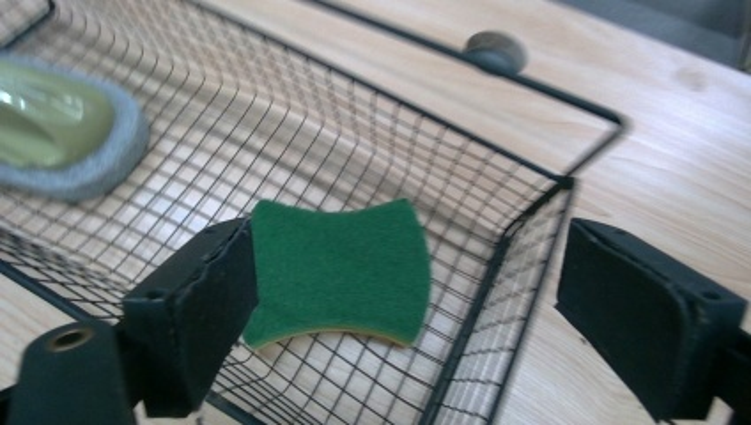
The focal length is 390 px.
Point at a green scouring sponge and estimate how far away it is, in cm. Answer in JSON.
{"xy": [340, 270], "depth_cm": 20.9}
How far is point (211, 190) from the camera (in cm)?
24.0
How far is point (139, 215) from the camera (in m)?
0.23
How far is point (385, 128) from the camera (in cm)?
26.4
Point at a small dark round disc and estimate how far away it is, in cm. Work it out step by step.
Location: (495, 48)
Opposite edges: (468, 41), (526, 60)
Apparent span = sqrt((526 - 468)^2 + (60 - 41)^2) = 61 px
Actual span: about 4.9 cm
Depth = focal length * actual span / apparent span = 390 * 4.9 / 61 = 31.3 cm
